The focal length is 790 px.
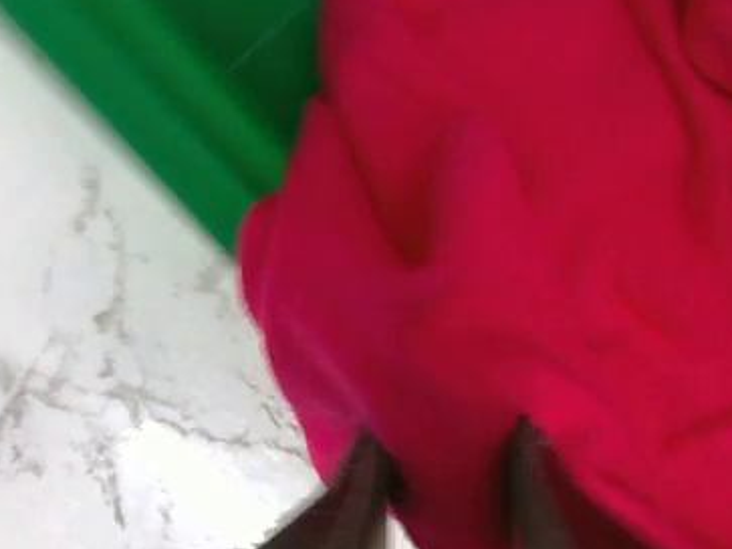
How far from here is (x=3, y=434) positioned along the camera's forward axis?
208 millimetres

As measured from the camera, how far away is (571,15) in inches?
6.84

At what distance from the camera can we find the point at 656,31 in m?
0.171

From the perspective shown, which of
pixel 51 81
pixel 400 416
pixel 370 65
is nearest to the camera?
pixel 400 416

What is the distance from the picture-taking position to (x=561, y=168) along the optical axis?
171mm

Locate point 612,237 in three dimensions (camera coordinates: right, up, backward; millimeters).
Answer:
(56, 9, -174)

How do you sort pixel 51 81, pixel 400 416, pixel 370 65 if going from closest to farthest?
pixel 400 416 → pixel 370 65 → pixel 51 81

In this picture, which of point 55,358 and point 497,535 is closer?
point 497,535

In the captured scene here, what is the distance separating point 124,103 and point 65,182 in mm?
71

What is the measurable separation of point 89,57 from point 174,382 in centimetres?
9.3

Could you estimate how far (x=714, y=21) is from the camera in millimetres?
167

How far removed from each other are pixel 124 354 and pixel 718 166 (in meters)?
0.152

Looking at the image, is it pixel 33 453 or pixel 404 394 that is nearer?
pixel 404 394

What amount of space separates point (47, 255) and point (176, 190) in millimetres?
77

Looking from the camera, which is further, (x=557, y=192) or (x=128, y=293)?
(x=128, y=293)

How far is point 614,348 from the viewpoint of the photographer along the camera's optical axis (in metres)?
0.172

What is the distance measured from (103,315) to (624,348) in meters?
0.128

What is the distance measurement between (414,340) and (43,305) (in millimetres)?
114

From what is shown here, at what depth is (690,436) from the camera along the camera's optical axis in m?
0.176

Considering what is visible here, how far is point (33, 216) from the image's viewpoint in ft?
0.665

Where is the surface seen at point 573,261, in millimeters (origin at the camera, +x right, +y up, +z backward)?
(46, 3, -170)

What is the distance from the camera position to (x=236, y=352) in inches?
8.09

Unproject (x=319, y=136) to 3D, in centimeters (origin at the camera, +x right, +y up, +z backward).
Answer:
(-0.8, 2.6, -15.6)
